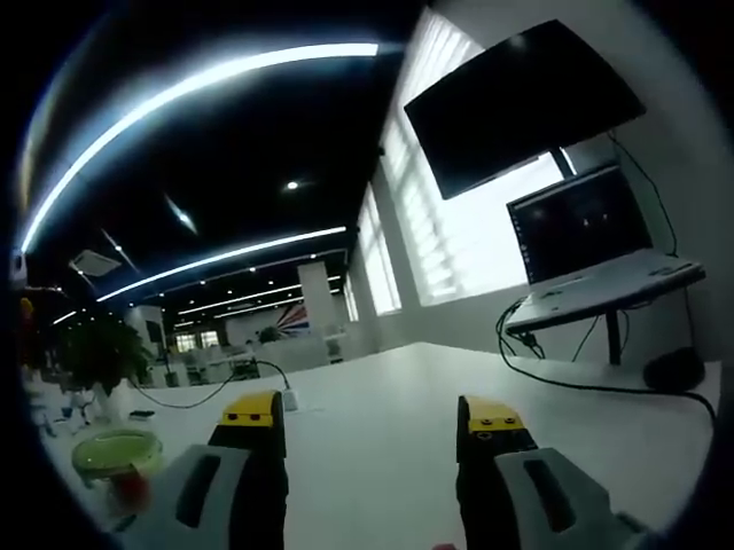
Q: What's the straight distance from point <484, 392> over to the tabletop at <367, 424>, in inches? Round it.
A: 8in
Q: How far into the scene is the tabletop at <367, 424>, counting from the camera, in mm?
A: 364mm
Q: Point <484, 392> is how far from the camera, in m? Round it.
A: 0.36m
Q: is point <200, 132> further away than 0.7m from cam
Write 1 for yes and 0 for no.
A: 1
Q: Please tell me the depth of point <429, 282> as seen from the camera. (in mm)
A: 1989mm
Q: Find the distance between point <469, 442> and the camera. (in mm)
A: 67mm
